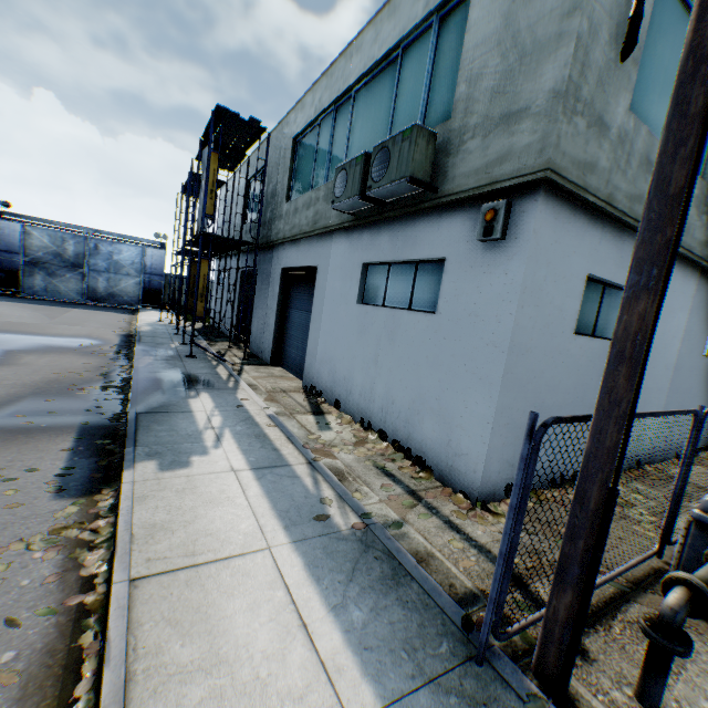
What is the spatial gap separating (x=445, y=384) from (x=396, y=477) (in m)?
1.85

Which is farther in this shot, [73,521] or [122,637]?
[73,521]

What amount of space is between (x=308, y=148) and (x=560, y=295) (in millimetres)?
10639

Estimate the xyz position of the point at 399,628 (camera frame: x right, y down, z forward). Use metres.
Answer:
(0.42, 2.51, 3.23)

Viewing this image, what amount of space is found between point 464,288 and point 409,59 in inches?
222

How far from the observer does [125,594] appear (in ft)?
10.4

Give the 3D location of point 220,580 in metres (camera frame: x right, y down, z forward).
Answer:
(-1.31, 2.22, 3.47)

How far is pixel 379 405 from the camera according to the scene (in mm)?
7902

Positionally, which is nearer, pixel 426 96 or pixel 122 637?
pixel 122 637

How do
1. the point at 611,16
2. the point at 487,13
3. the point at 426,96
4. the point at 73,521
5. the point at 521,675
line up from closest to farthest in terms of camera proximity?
the point at 521,675
the point at 73,521
the point at 611,16
the point at 487,13
the point at 426,96

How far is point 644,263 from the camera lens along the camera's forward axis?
2.50m

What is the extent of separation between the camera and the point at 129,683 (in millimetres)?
2479

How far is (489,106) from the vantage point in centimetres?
562

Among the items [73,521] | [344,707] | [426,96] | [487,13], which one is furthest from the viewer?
[426,96]

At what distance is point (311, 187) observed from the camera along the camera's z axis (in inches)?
469

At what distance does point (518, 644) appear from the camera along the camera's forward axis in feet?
10.7

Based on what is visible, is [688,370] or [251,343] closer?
[688,370]

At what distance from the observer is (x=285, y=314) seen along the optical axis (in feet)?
46.8

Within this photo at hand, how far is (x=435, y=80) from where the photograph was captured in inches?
279

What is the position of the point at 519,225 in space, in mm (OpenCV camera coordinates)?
(2440, -1901, 5223)

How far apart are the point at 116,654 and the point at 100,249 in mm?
35844

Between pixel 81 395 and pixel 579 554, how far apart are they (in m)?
10.0

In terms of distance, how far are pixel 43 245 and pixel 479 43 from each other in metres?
35.3
